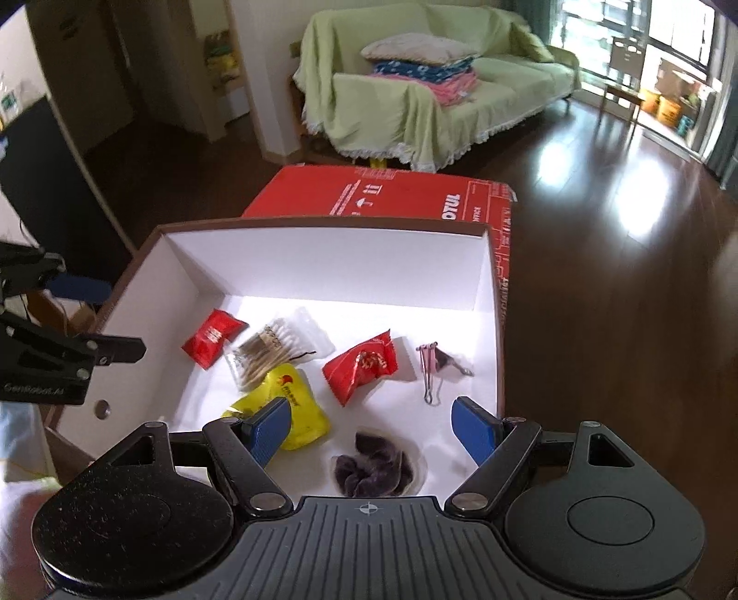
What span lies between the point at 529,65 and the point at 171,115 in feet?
10.664

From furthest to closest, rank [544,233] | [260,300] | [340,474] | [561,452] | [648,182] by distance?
[648,182], [544,233], [260,300], [340,474], [561,452]

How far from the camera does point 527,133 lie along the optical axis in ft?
6.647

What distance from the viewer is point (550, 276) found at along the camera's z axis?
1.240 metres

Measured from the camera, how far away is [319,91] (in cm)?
134.7

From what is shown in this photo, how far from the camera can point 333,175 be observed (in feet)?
1.772

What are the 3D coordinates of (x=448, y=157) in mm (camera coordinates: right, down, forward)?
(345, -698, 1357)

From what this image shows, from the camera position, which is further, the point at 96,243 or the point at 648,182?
the point at 648,182

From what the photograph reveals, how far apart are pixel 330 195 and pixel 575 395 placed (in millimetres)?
954

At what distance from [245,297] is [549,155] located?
2217 mm

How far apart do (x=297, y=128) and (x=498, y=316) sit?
1922 mm

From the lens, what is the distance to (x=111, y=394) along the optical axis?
26.9cm

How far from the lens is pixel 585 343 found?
3.453 feet

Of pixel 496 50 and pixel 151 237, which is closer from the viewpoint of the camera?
pixel 151 237

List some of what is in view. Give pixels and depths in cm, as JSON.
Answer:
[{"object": "white-lined box", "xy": [489, 296], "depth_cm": 24.1}]

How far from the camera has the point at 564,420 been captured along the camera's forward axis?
0.905 metres

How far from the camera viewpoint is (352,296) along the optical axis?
36.2cm

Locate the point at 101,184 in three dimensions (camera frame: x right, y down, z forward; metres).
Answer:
(-2.448, -1.226, 2.281)
